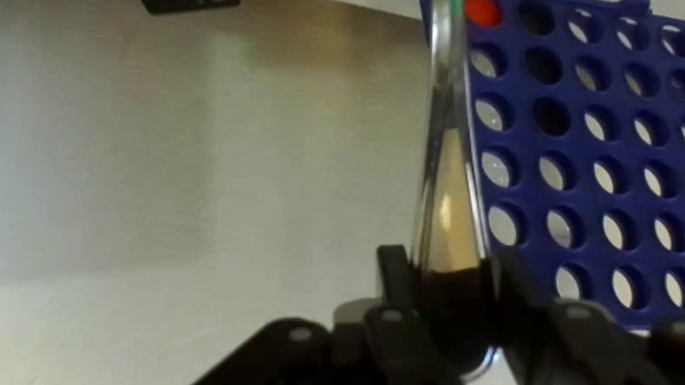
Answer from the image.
Prompt: Which would the camera see as farther away: the spot at pixel column 269, row 299 or the round red disc at pixel column 483, row 10?
Response: the spot at pixel column 269, row 299

Prompt: What is the distance between the camera and the spot at pixel column 562, row 42 in centimetres?
Response: 36.8 cm

Prompt: Is the distance from the camera to the spot at pixel column 643, row 29 greater than the distance to the spot at pixel column 375, row 219?
Response: no

Prompt: How far off is the spot at pixel column 104, row 236 from whoever took this picture in centimetres?
Response: 38.4 cm

Prompt: What's the depth to the spot at pixel column 430, row 244 in centimetres?
Response: 15.5 cm

Prompt: Is the spot at pixel column 197, row 132 out past 30 cm from the camera?
Response: yes

Prompt: Distance, the round red disc at pixel column 483, row 10 to the spot at pixel column 104, row 236 in centimetres?
Response: 25.9 cm

